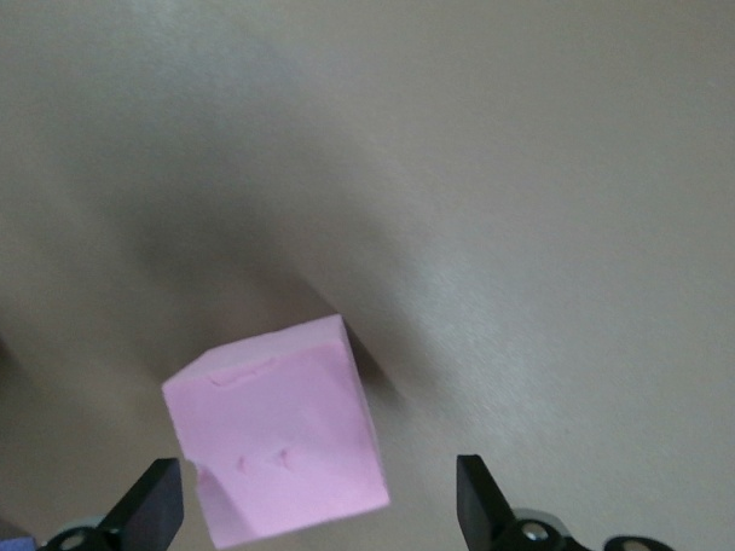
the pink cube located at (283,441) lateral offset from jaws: left 1.1 cm
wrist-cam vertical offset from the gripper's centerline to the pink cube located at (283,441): up 1.5 cm
